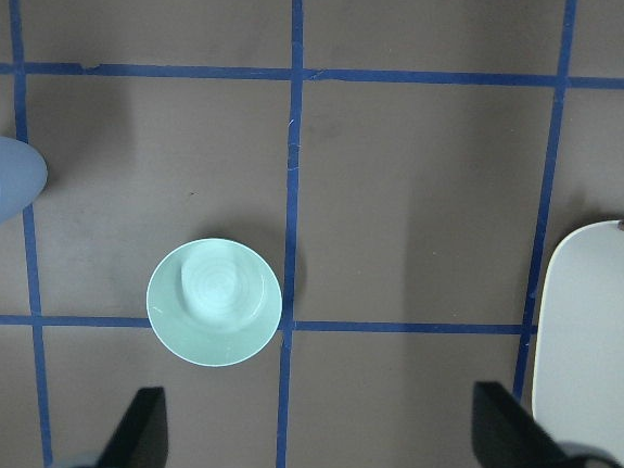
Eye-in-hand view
The mint green bowl at (213, 301) left of the gripper?
1. Yes 2. No
Answer: 1
Along the approach direction, how far must the gripper still advance to reach the mint green bowl at (213, 301)?
1. 32 cm 2. 95 cm 3. 18 cm 4. 55 cm
Answer: 1
